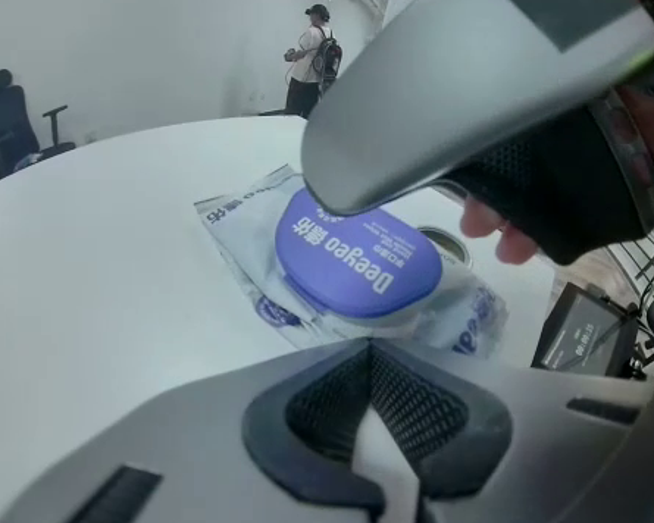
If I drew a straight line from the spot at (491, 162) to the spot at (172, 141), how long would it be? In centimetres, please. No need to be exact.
Just about 44 centimetres.
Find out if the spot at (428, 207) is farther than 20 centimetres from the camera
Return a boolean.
True
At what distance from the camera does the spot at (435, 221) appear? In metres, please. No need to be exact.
Close to 0.24 metres.
